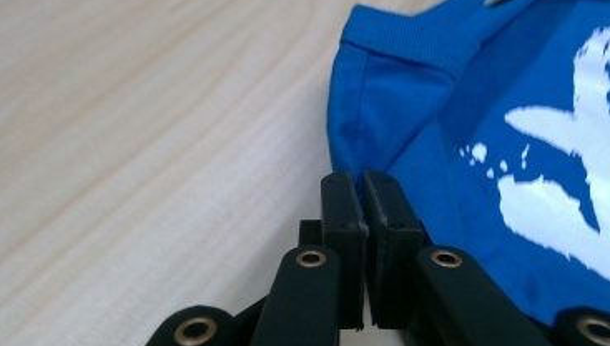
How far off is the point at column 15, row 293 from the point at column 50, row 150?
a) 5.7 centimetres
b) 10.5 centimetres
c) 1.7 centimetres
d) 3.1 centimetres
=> a
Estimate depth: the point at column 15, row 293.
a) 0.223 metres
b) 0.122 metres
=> b
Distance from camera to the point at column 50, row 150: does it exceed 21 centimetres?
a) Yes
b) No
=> b
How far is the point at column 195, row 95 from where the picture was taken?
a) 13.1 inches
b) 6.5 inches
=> b
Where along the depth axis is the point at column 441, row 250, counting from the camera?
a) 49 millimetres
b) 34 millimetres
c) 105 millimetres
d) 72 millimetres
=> d
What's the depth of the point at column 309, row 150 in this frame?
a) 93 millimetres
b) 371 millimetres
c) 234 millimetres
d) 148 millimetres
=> d
